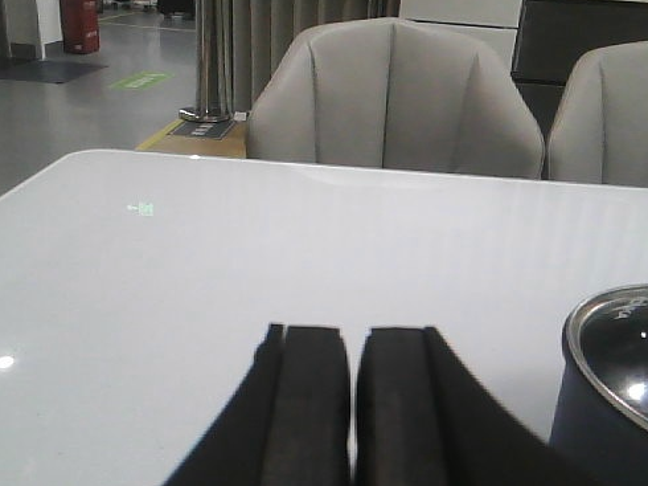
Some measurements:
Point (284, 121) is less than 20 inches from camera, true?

Nope.

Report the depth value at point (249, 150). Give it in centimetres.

104.7 centimetres.

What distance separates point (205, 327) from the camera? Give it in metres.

0.491 metres.

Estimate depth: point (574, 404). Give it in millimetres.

311 millimetres.

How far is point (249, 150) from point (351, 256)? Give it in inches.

19.0 inches.

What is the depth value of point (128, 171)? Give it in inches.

31.6 inches.

